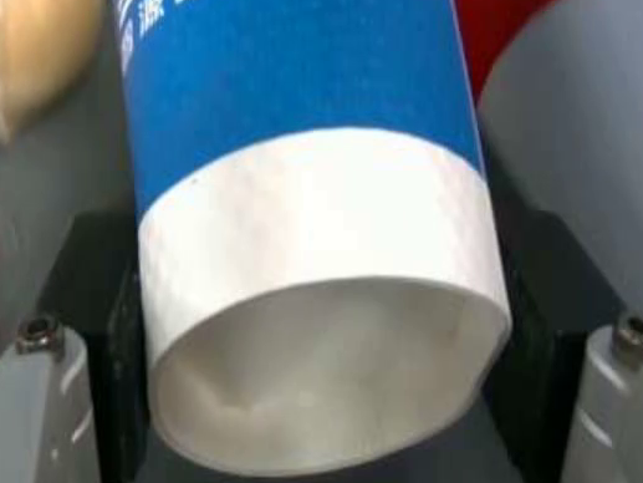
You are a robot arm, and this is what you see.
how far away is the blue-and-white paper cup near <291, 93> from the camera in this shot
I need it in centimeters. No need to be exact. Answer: 8
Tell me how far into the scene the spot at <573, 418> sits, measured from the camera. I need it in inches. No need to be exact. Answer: 4
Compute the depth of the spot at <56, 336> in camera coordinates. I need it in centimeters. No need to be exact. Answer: 8
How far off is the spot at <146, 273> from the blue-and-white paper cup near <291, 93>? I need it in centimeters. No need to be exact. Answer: 3
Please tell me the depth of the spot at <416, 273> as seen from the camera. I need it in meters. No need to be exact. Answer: 0.08
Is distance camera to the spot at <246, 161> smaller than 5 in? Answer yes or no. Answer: yes
